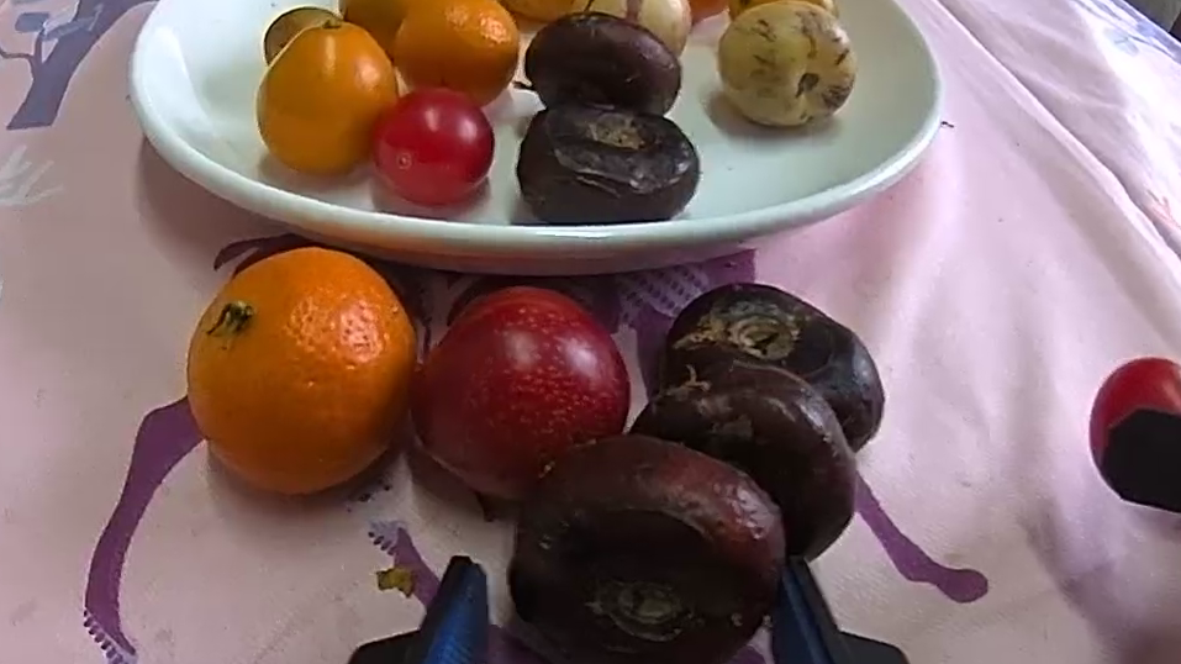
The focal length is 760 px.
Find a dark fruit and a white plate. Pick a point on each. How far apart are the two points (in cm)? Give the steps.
Dark fruit: at (650, 549), depth ≈ 10.5 cm
White plate: at (199, 53), depth ≈ 19.6 cm
Difference across the image ≈ 18.9 cm
Depth difference = 19.6 − 10.5 = 9.1 cm
Distance = √(difference across the image² + depth difference²) = √(18.9² + 9.1²) = 21.0 cm
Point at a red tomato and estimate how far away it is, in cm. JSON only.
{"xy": [432, 143], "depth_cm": 16.4}
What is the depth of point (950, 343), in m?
0.184
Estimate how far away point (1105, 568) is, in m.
0.145
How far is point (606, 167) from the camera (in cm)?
16.2
